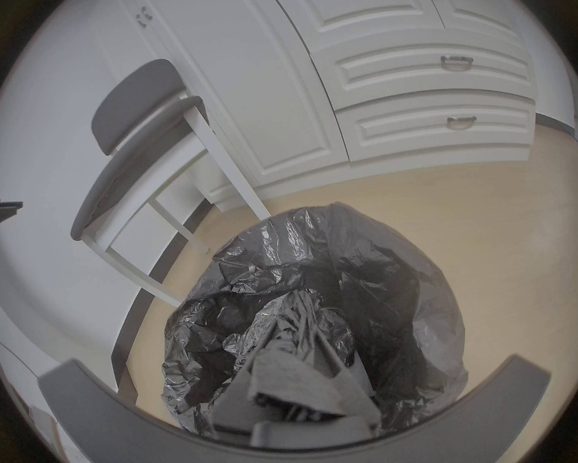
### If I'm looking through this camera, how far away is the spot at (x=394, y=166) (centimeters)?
48.5 cm

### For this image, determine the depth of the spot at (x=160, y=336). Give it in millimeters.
477 mm

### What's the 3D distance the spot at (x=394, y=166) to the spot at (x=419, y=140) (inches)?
5.0 in

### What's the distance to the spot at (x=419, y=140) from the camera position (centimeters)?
37.7 cm

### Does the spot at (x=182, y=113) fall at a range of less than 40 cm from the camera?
yes

